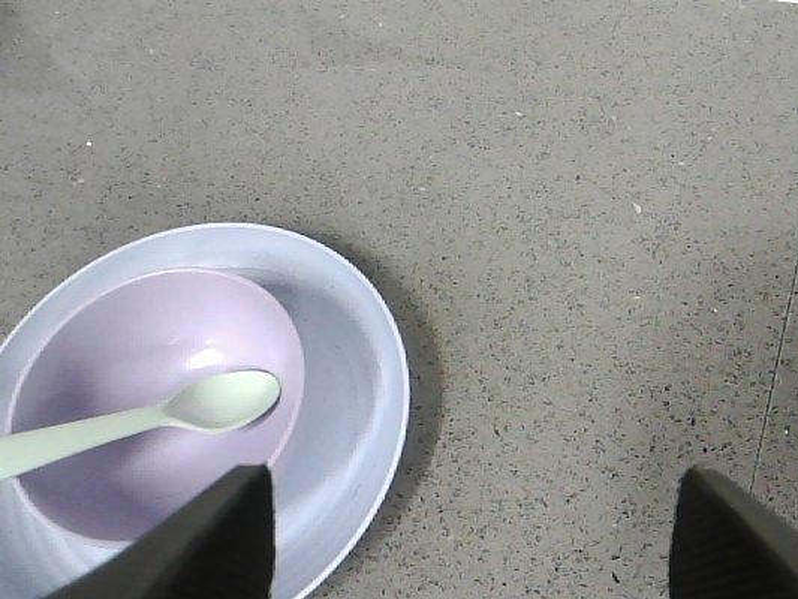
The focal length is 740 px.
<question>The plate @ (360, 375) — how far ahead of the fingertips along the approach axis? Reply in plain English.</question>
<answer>Ignoring sideways offset, the plate @ (360, 375) is ahead of the fingertips along the gripper's axis by 239 mm.</answer>
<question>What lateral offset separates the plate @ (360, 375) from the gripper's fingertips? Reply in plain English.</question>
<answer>Seen from the wrist camera, the plate @ (360, 375) is offset from the fingertips by 58 mm left.</answer>
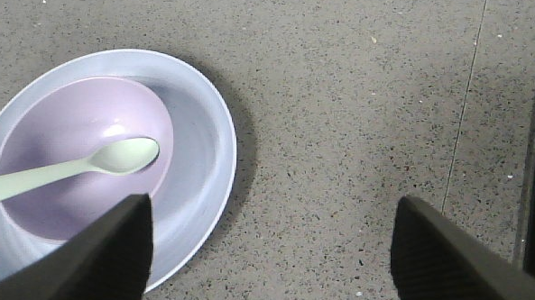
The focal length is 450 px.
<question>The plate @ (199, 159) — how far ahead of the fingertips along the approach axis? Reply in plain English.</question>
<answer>Ignoring sideways offset, the plate @ (199, 159) is ahead of the fingertips along the gripper's axis by 231 mm.</answer>
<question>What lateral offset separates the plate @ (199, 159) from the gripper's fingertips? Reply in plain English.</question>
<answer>Seen from the wrist camera, the plate @ (199, 159) is offset from the fingertips by 61 mm left.</answer>
